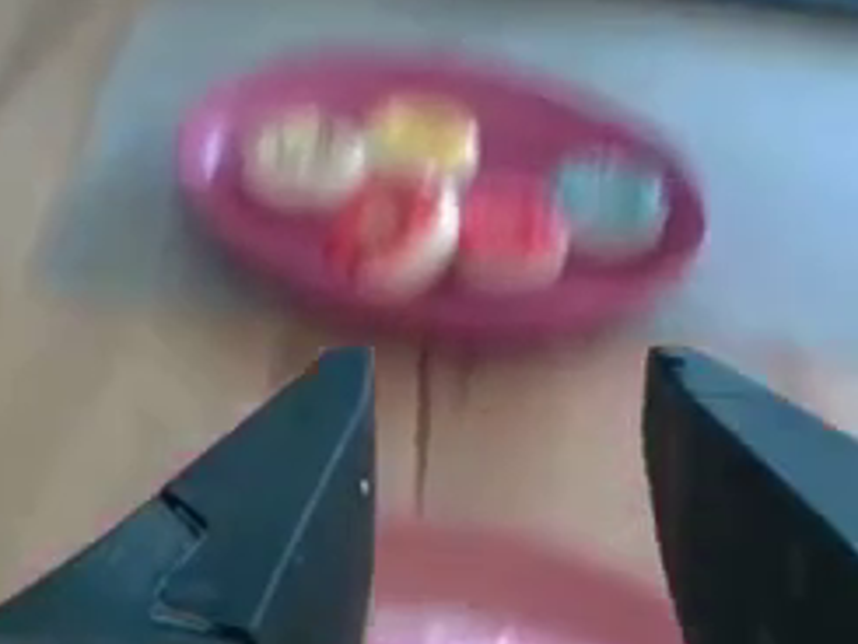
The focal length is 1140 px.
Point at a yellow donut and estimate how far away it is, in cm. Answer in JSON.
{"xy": [418, 127], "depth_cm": 46.0}
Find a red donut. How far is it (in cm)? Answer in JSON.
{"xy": [513, 218], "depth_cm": 40.4}
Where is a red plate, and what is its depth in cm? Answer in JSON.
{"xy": [544, 120], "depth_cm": 49.4}
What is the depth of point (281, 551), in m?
0.066
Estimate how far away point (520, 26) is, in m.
0.650
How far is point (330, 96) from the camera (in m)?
0.487
